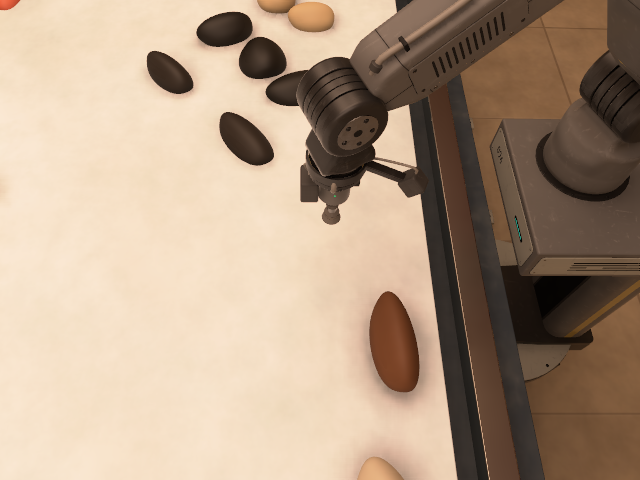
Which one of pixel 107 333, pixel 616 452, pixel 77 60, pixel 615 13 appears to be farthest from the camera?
pixel 616 452

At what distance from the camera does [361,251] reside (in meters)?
0.757

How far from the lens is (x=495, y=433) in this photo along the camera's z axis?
0.642 meters

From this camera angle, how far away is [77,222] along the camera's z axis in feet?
2.515

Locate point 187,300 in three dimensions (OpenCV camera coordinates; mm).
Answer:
(-185, 84, 708)

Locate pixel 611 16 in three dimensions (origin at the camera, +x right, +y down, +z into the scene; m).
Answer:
(0.349, -0.267, 0.606)

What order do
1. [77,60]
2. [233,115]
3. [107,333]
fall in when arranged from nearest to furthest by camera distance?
[107,333] → [233,115] → [77,60]

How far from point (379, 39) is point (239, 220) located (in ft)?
1.286

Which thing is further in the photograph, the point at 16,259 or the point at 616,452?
the point at 616,452

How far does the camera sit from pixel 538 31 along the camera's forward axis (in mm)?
2434

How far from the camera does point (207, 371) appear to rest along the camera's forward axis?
659 mm

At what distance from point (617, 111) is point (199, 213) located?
629mm

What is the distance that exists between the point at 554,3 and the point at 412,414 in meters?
0.481

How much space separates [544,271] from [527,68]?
5.800 ft

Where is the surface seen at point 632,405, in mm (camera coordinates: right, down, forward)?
(954, 505, 1549)

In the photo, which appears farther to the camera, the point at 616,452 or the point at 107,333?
the point at 616,452

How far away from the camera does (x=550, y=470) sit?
1.448 meters

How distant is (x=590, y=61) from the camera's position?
7.667 feet

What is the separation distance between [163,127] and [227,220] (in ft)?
0.737

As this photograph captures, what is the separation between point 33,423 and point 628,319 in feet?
5.733

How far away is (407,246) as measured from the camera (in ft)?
2.507

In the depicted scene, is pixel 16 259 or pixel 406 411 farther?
pixel 16 259

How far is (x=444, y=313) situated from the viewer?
765 millimetres
